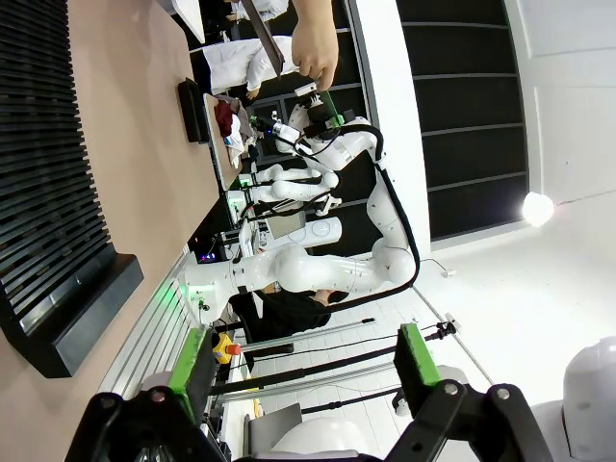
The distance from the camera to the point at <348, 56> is 4.54 m.
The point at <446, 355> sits 3.44 m from the camera.
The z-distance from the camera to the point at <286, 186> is 2.17 m.
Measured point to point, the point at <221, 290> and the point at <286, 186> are 1.23 m apart.
